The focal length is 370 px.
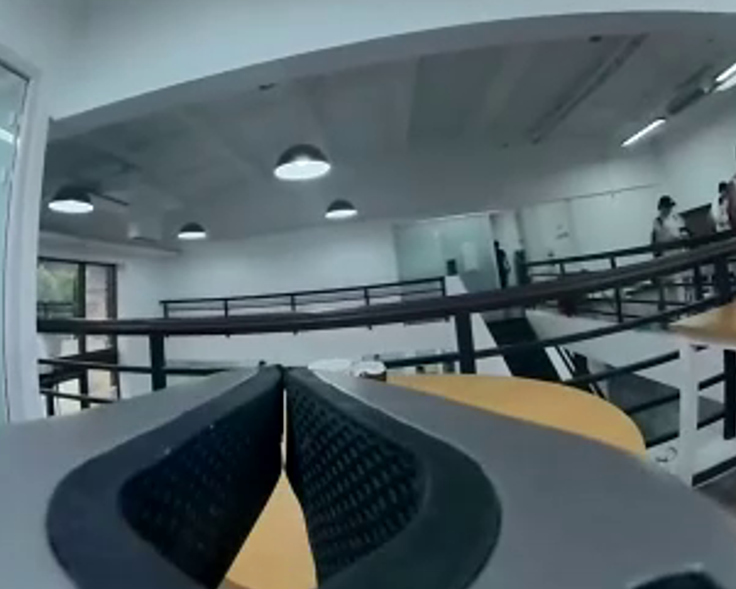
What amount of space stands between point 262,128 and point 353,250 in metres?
2.761

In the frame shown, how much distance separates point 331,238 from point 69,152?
176.00 inches

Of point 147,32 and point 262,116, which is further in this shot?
point 262,116

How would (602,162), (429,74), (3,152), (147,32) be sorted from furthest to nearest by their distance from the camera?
1. (602,162)
2. (429,74)
3. (147,32)
4. (3,152)

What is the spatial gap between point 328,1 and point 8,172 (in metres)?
1.872

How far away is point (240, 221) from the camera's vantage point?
6.308 m

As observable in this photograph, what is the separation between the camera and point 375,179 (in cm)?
624.5

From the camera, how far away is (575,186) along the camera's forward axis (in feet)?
20.319

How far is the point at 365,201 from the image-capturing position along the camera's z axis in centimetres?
631.2

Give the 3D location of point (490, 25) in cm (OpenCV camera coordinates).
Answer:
(60.7, -114.9, 138.1)

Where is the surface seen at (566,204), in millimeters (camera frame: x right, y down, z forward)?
(3531, -1426, 6272)

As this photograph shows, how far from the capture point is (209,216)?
6283 mm

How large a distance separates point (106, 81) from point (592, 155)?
737.2 centimetres

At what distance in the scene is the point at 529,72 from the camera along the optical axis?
4150 millimetres

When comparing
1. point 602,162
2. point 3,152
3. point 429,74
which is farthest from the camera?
point 602,162

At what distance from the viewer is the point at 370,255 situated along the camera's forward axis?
656.3cm

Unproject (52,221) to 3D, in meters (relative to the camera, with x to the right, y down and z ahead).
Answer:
(-4.308, -0.792, 3.924)

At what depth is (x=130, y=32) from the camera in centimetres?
145.1

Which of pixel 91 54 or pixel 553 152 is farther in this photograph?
pixel 553 152

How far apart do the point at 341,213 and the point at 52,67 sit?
4.634 metres

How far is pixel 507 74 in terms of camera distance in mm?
4181

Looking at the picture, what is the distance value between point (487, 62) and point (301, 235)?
4.157 meters

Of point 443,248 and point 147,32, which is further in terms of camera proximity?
point 443,248
